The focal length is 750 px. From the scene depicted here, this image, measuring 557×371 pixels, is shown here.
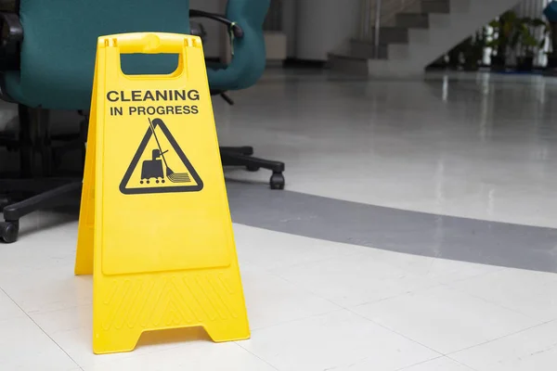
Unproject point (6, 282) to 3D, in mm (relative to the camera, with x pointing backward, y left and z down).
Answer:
(-1910, 693, 247)

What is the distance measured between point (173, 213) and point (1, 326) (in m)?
0.45

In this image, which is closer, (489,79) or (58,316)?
(58,316)

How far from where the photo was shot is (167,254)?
1.61m

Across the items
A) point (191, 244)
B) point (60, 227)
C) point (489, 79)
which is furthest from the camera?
point (489, 79)

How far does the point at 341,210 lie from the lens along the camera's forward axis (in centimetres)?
274

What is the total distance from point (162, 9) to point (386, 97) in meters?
4.96

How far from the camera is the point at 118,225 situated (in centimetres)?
160

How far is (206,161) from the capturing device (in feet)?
5.52

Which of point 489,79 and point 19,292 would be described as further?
point 489,79

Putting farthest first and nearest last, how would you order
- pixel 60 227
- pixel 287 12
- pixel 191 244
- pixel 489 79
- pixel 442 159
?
pixel 287 12 → pixel 489 79 → pixel 442 159 → pixel 60 227 → pixel 191 244

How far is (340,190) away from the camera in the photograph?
10.1 feet

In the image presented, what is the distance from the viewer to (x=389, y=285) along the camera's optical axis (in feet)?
6.40

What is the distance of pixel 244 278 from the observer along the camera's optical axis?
198cm

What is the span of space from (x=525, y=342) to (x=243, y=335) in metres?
0.61

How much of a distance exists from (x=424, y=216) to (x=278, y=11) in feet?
31.8

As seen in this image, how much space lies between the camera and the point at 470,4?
10.4 metres

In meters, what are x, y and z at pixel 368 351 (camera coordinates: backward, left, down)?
(-1.54, -0.18, 0.34)

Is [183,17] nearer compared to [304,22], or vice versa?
[183,17]

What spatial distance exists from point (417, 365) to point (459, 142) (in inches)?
124

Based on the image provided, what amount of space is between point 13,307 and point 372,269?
0.94 meters

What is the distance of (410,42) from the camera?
10.4 meters

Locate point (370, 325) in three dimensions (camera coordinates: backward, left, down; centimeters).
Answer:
(-168, -21, 31)
